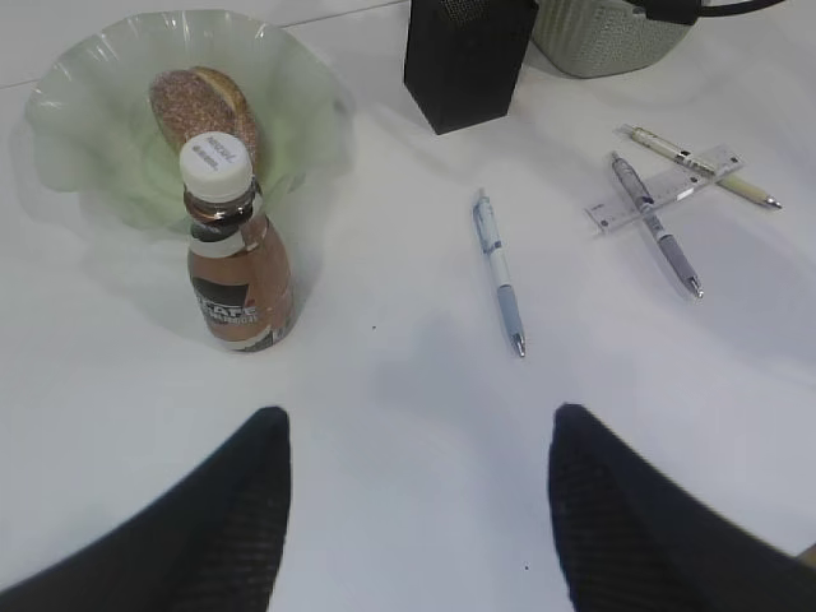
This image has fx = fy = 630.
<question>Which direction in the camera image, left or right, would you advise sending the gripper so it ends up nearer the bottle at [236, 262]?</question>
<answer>left</answer>
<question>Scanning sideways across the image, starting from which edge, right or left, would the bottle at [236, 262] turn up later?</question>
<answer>right</answer>
